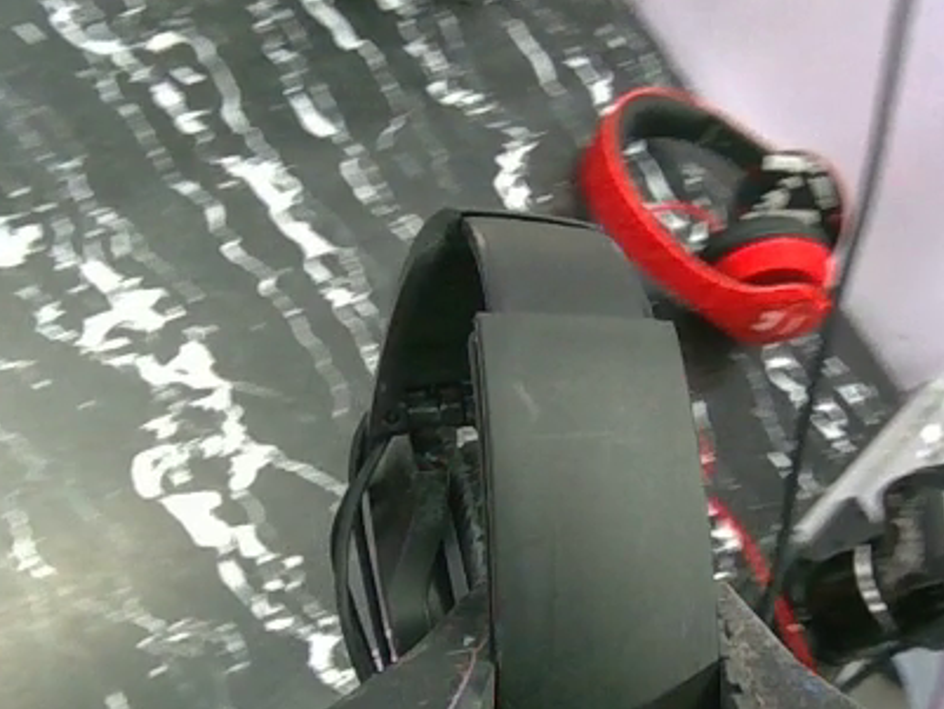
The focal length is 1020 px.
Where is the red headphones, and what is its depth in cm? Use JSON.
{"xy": [749, 283], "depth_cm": 63.2}
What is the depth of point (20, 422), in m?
0.388
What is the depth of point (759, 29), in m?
0.773
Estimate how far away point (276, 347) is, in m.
0.472
